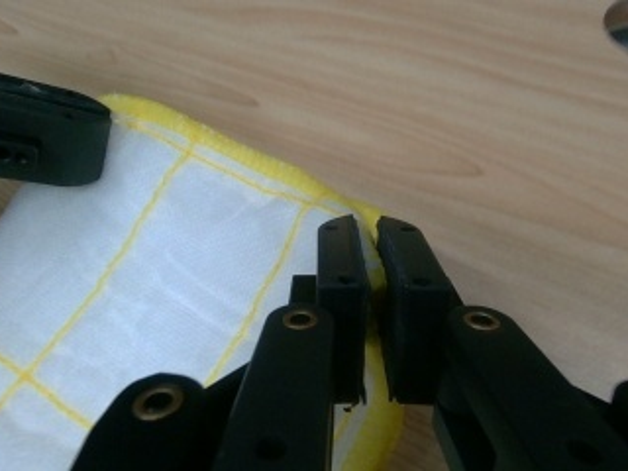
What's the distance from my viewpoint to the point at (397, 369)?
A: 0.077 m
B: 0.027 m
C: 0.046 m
A: 0.077 m
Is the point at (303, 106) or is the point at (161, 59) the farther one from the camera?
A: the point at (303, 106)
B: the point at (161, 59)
B: the point at (161, 59)
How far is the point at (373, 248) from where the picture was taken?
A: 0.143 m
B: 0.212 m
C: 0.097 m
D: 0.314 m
C: 0.097 m
